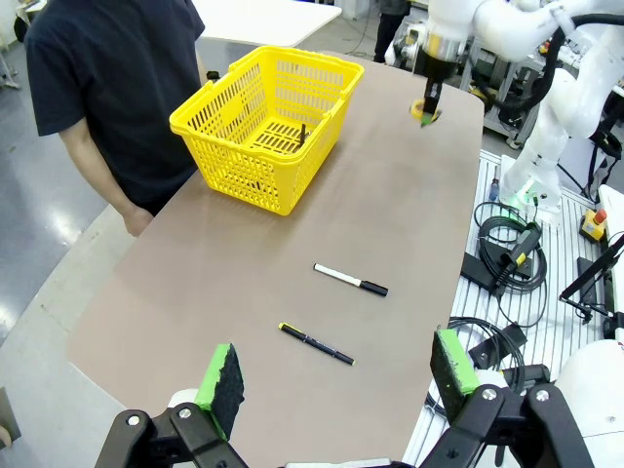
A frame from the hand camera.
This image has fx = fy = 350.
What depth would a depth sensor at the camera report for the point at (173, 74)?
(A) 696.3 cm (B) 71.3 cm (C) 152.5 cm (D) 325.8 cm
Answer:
(B) 71.3 cm
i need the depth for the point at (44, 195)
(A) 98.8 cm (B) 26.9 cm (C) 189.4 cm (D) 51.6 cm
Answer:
(C) 189.4 cm
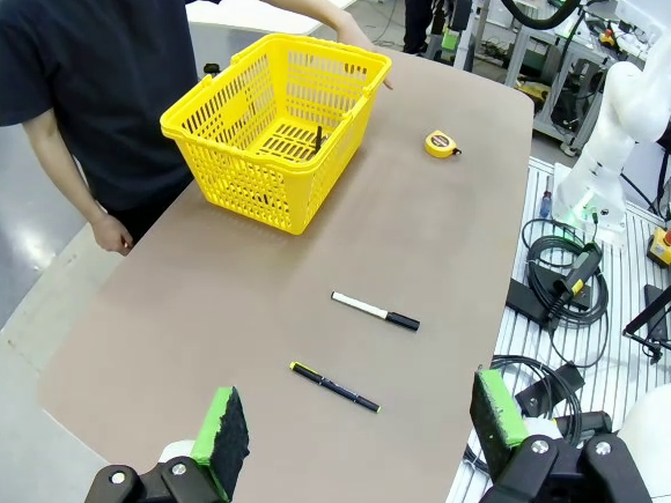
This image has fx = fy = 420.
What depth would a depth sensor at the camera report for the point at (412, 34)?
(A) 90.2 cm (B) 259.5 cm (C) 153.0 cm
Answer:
(B) 259.5 cm
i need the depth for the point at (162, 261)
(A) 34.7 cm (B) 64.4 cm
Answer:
(B) 64.4 cm
